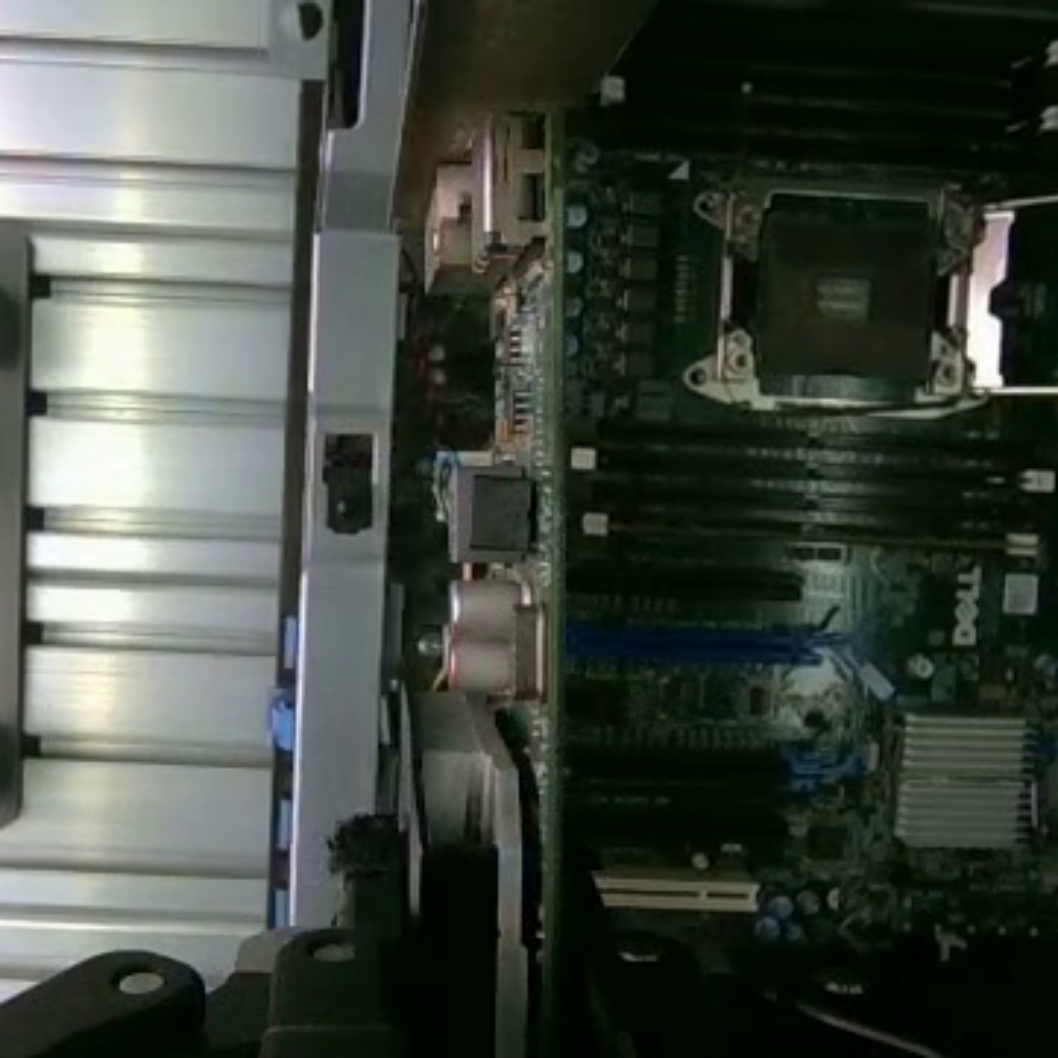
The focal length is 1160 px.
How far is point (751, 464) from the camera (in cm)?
38.0
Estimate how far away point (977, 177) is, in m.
0.374
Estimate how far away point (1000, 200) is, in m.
0.375
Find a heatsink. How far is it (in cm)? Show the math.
Pixel: (965, 766)
Edges: (898, 781), (1030, 781)
Span in the image = 1030 − 898 = 132 px
True span ≈ 4.5 cm
Distance from the camera = focal length × true span ÷ span in the image = 1160 × 4.5 ÷ 132 = 39.5 cm
